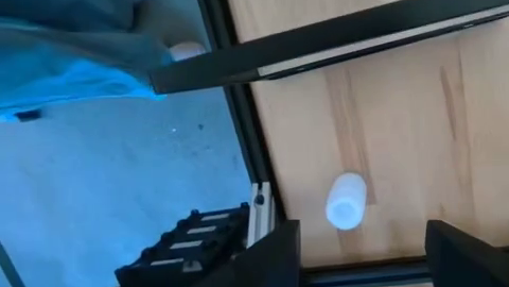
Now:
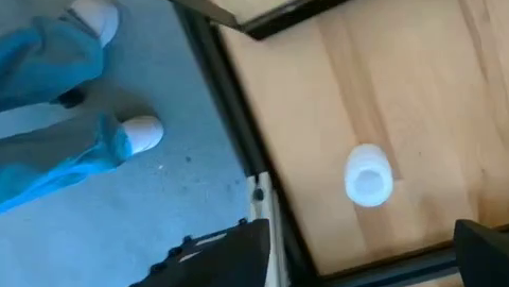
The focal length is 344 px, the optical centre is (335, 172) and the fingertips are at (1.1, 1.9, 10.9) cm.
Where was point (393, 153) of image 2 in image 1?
[371, 182]
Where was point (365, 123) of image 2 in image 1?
[352, 155]
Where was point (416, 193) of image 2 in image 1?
[385, 217]
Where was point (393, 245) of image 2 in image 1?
[363, 253]
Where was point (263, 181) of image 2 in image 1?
[265, 188]
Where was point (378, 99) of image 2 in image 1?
[365, 138]
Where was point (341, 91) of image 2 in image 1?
[336, 128]
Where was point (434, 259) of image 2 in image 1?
[393, 270]
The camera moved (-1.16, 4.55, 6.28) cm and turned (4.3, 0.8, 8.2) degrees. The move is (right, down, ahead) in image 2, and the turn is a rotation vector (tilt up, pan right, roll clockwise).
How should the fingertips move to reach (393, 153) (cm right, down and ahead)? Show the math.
Same point in image 1: (371, 182)
Lens distortion: small
With the camera's turn undone = (371, 182) rotated by (-4.3, -0.8, -8.2) degrees = (369, 203)
Parallax in y = 203 − 153 = 50 px
Pixels from centre = 203 − 172 = 31 px
Depth = (focal length × move down − pixels from centre × move ahead) / parallax = (344 × 4.55 − 31 × 6.28) / 50 = (1565.2 − 194.68) / 50 = 1370.52 / 50 = 27.4 cm
Right of the camera = (x − centre x) × depth / focal length = (393 − 335) × 27.4 / 344 = 4.6 cm
Down from the camera = (y − centre y) × depth / focal length = (153 − 172) × 27.4 / 344 = -1.5 cm
From the fingertips = (right, down, depth) − fingertips = (4.6, -1.5, 27.4) − (1.1, 1.9, 10.9) = (3.5, -3.4, 16.5) cm
Between the fingers? no
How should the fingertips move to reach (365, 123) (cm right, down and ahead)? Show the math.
Same point in image 1: (352, 155)
Lens distortion: small
With the camera's turn undone = (352, 155) rotated by (-4.3, -0.8, -8.2) degrees = (346, 179)
Parallax in y = 179 − 123 = 56 px
Pixels from centre = 179 − 172 = 7 px
Depth = (focal length × move down − pixels from centre × move ahead) / parallax = (344 × 4.55 − 7 × 6.28) / 56 = (1565.2 − 43.96) / 56 = 1521.24 / 56 = 27.2 cm
Right of the camera = (x − centre x) × depth / focal length = (365 − 335) × 27.2 / 344 = 2.4 cm
Down from the camera = (y − centre y) × depth / focal length = (123 − 172) × 27.2 / 344 = -3.9 cm
From the fingertips = (right, down, depth) − fingertips = (2.4, -3.9, 27.2) − (1.1, 1.9, 10.9) = (1.3, -5.8, 16.3) cm
Between the fingers? no
